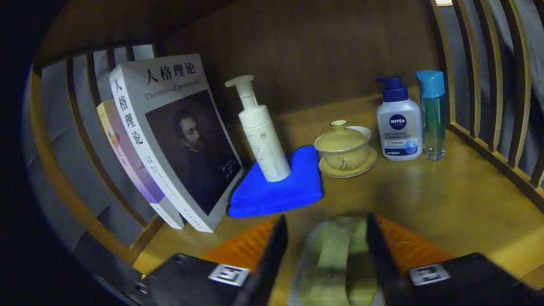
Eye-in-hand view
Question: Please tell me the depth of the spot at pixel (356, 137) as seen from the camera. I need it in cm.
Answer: 25.8 cm

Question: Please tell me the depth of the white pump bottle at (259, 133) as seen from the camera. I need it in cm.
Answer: 29.1 cm

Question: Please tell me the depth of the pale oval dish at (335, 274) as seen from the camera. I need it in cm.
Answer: 10.8 cm

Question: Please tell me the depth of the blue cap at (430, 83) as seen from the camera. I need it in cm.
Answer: 18.2 cm

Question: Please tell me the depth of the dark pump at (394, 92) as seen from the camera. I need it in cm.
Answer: 22.4 cm

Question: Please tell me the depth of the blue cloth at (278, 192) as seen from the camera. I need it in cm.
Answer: 27.6 cm

